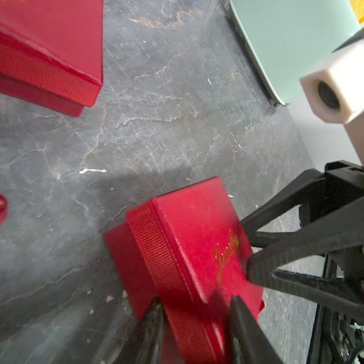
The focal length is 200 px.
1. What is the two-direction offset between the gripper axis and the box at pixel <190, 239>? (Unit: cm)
0.3 to the left, 2.5 up
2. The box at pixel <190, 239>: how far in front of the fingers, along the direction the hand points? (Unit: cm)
1.0
